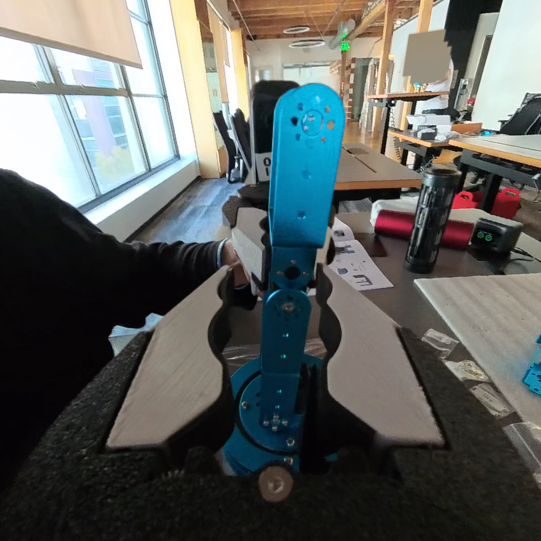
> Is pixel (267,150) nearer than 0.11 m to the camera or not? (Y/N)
N
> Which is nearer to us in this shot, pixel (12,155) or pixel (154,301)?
pixel (154,301)
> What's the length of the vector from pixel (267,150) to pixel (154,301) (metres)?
0.285 m
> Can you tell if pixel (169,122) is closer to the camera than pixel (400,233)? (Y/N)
N
